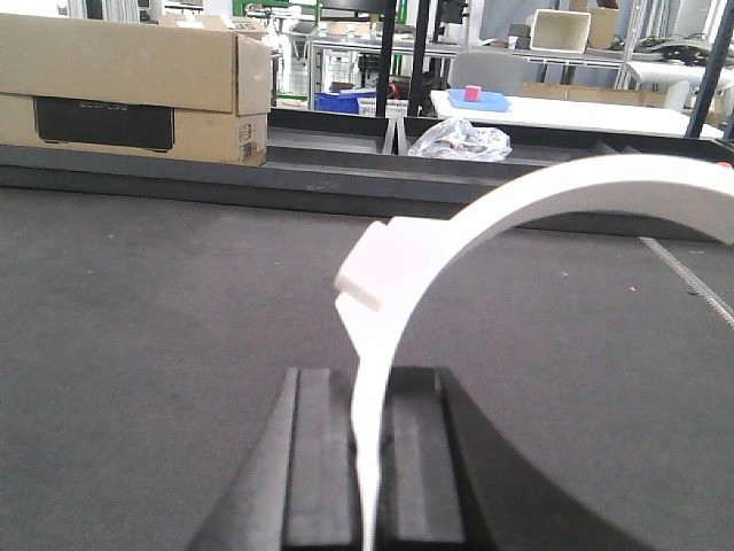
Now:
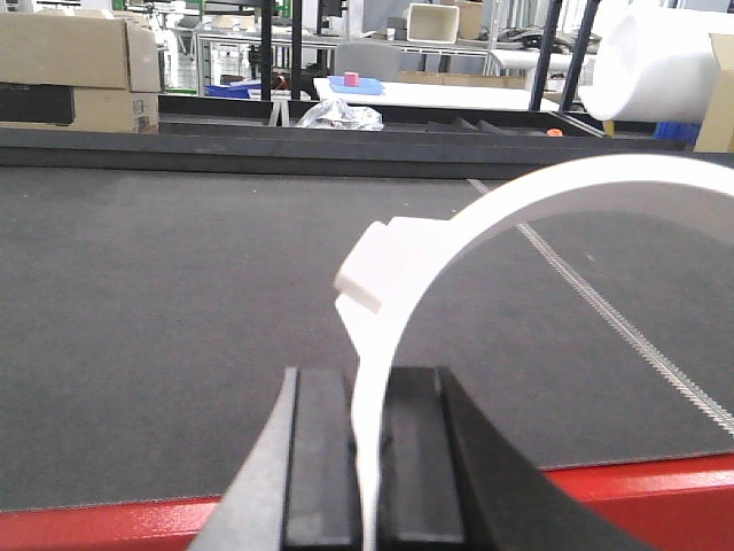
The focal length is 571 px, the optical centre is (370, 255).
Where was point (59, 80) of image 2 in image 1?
[159, 101]
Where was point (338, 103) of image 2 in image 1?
[462, 123]
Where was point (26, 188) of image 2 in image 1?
[115, 225]
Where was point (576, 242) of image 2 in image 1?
out of view
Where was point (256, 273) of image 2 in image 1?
hidden
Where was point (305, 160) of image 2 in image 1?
[431, 202]
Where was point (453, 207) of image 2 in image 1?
[624, 279]
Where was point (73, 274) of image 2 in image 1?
[147, 360]
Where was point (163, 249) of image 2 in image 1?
[258, 325]
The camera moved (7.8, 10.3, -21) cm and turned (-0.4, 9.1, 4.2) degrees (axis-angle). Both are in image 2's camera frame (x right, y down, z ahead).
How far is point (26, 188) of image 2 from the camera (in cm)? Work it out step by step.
Same point in image 1: (115, 225)
Lens distortion: small
Without the rotation = (115, 225) rotated by (0.4, -9.1, -4.2) degrees = (-5, 242)
Shift in y = 242 - 188 = 54 px
Pixels from centre = 242 - 255 = -13 px
Depth = (focal length * move down - pixels from centre * move ahead) / shift = (571 * 10.3 - (-13) * (-21)) / 54 = (5881.3 - 273) / 54 = 5608.3 / 54 = 103.9 cm
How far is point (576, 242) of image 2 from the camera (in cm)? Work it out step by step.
Same point in image 1: out of view, so can't triangulate
Depth by eye: about 100.9 cm
